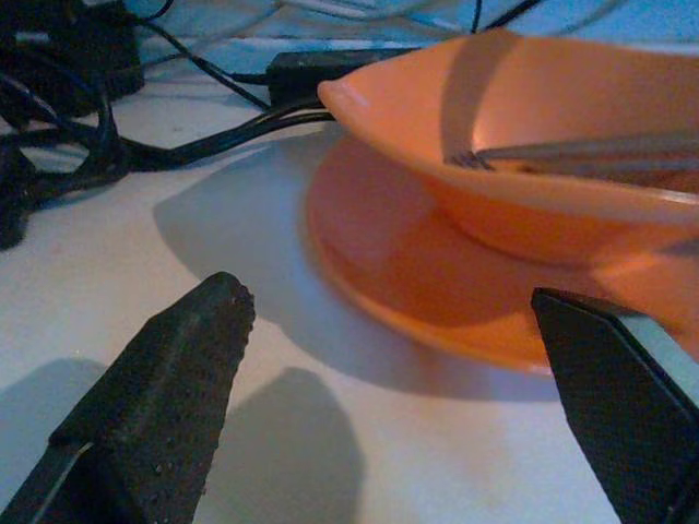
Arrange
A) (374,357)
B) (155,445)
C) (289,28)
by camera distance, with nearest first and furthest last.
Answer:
(155,445) → (374,357) → (289,28)

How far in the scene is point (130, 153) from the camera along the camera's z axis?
0.255 meters

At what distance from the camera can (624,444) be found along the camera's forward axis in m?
0.071

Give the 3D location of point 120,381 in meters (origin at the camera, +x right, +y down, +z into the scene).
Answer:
(-0.033, 0.018, 0.065)

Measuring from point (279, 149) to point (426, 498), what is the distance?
22.1 cm

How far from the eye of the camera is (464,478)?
11.3 cm

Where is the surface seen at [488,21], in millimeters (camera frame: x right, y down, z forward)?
(109, -185, 336)

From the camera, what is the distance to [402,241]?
18.1cm

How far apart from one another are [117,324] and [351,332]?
0.282 ft

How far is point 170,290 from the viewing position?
0.574 feet

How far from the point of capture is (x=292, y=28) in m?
0.374

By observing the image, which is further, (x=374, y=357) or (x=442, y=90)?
(x=442, y=90)

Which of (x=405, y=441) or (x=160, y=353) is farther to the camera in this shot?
(x=405, y=441)

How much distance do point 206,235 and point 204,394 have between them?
138 mm

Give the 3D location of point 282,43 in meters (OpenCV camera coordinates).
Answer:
(-0.056, -0.190, 0.381)

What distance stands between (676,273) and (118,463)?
7.52 inches

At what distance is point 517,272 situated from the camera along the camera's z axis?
16.7 cm

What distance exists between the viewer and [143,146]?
256mm

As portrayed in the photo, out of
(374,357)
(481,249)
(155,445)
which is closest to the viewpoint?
(155,445)

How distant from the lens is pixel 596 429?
78mm

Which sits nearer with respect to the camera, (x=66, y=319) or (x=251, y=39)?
(x=66, y=319)

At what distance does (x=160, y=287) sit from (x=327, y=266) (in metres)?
0.069

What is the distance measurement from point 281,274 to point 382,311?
53 millimetres
